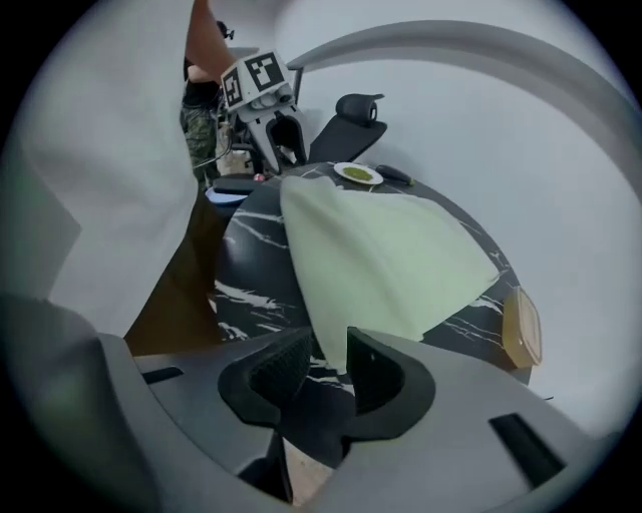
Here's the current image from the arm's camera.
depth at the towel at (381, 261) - 211 millimeters
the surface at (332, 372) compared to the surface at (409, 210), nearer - The surface at (332, 372)
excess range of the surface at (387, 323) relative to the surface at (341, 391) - 45 millimeters
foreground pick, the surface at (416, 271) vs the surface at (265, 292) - The surface at (265, 292)
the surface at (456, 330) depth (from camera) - 165 millimeters
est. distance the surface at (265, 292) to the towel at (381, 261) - 161 millimeters
